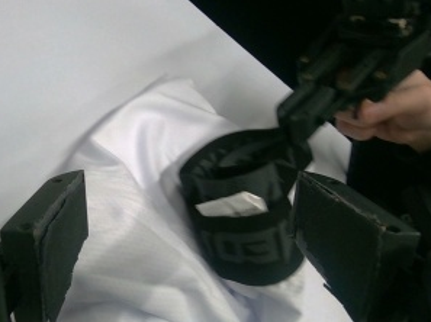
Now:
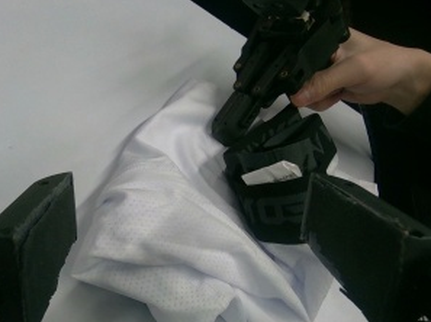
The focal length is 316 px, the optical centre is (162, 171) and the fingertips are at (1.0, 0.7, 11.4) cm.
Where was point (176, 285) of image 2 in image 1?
out of view
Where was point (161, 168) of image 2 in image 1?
[113, 181]
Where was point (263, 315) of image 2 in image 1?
out of view
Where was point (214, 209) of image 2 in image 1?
[169, 235]
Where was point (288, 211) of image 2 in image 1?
[248, 249]
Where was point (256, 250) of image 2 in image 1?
[211, 287]
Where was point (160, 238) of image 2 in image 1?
[97, 271]
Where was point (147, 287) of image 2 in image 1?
out of view
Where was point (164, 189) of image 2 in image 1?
[112, 208]
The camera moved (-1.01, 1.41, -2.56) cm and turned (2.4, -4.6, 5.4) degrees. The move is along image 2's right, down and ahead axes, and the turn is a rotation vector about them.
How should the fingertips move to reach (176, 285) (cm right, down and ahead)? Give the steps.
Match in image 1: out of view, so can't triangulate
Estimated depth ≈ 14.6 cm
Right of the camera = (x − centre x) × depth ÷ focal length = (176 − 162) × 14.6 ÷ 316 = 0.6 cm
Down from the camera = (y − centre y) × depth ÷ focal length = (285 − 171) × 14.6 ÷ 316 = 5.3 cm
Offset = (right, down, depth) − fingertips = (0.6, 5.3, 14.6) − (1.0, 0.7, 11.4) = (-0.4, 4.6, 3.2) cm
Between the fingers? no
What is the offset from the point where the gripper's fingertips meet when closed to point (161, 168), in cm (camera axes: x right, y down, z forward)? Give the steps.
Match in image 1: (113, 181)
Lens distortion: small
Corrected for the turn = (113, 181) rotated by (-2.4, 4.6, -5.4) degrees = (140, 197)
Shift in y = 197 − 168 = 29 px
Pixels from centre = 197 − 171 = 26 px
Depth = (focal length × move down − pixels from centre × move ahead) ÷ shift = (316 × 1.41 − 26 × (-2.56)) ÷ 29 = (445.56 − (-66.56)) ÷ 29 = 512.12 ÷ 29 = 17.7 cm
Right of the camera = (x − centre x) × depth ÷ focal length = (161 − 162) × 17.7 ÷ 316 = -0.1 cm
Down from the camera = (y − centre y) × depth ÷ focal length = (168 − 171) × 17.7 ÷ 316 = -0.2 cm
Offset = (right, down, depth) − fingertips = (-0.1, -0.2, 17.7) − (1.0, 0.7, 11.4) = (-1.1, -0.9, 6.3) cm
Between the fingers? no
